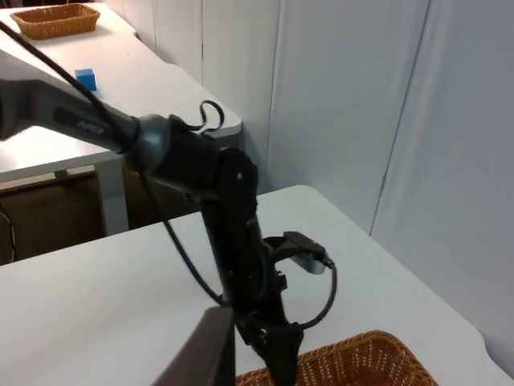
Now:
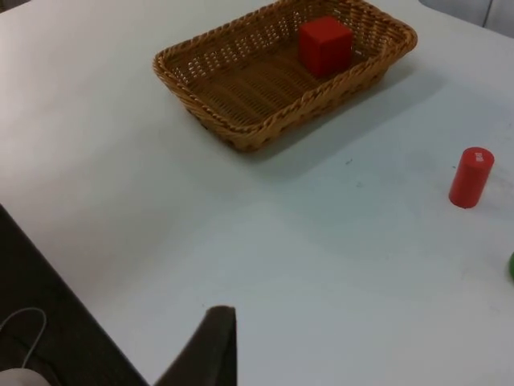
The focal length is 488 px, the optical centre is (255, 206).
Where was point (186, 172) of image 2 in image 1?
out of view
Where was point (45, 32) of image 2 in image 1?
[117, 280]
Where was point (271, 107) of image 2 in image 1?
out of view
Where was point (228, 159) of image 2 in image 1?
out of view
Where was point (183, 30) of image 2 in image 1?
hidden
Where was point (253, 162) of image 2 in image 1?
out of view
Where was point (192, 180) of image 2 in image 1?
out of view
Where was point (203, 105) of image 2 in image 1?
out of view
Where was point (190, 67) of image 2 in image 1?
out of view
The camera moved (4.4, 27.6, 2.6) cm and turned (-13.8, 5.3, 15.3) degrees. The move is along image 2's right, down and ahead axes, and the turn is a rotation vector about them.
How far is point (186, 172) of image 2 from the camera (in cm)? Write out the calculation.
Match in image 1: out of view, so can't triangulate
Estimated depth ≈ 56.4 cm
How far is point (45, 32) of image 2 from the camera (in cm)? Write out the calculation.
Match in image 1: (117, 280)
Lens distortion: small
Corrected for the turn = (117, 280) rotated by (13.8, -5.3, -15.3) degrees = (79, 204)
Parallax in y = 204 - 32 = 172 px
Pixels from centre = 204 - 206 = -2 px
Depth = (focal length · move down - pixels from centre · move ahead) / parallax = (488 · 27.6 - (-2) · 2.6) / 172 = (13468.8 - (-5.2)) / 172 = 13474 / 172 = 78.3 cm
